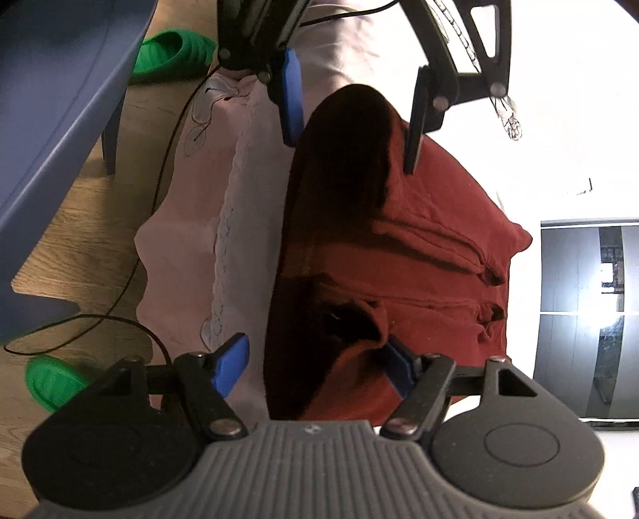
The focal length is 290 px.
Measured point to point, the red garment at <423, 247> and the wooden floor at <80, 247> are 55.6 cm apart.
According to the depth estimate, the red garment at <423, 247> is 15.5 cm from the camera.
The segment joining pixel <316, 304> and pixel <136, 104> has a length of 60.8 cm.
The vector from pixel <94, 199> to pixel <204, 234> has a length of 40.7 cm.
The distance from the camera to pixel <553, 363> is 178.7 cm.
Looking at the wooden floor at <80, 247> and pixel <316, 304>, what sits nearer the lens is pixel <316, 304>.
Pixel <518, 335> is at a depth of 54.2 cm.
